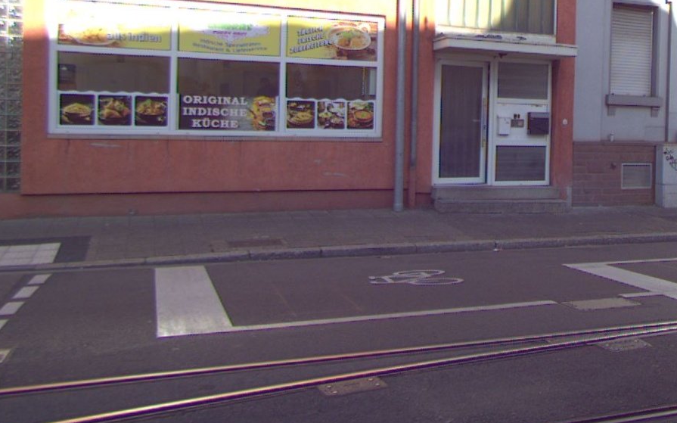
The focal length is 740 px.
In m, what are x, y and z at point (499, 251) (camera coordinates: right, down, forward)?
(1.92, 0.48, 8.80)

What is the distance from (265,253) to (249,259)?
45 centimetres

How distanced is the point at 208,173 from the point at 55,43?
2.57 m

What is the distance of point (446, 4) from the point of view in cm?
1175

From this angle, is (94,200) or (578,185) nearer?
(94,200)

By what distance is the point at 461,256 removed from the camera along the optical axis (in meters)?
8.58

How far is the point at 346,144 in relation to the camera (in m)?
11.6

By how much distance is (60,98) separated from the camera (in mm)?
10725

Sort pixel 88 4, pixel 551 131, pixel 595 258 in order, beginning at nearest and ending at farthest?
pixel 595 258
pixel 88 4
pixel 551 131

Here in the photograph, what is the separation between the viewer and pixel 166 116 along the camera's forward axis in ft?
36.3

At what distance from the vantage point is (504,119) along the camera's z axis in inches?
480

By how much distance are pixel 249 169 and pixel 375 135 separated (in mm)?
1935

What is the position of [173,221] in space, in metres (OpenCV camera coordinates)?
(-2.09, 0.10, 10.39)

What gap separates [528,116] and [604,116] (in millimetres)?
1618

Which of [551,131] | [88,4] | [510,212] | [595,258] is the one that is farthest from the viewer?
[551,131]

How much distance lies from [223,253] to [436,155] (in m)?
4.53

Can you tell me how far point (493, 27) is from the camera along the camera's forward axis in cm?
1187

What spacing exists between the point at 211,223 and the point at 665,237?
20.3ft

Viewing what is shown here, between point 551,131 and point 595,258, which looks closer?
point 595,258

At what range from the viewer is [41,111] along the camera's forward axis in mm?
10669

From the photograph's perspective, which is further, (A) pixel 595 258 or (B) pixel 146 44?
(B) pixel 146 44

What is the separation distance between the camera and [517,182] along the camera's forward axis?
12.1 meters

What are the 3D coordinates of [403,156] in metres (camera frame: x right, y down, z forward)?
(1.04, -0.83, 11.83)
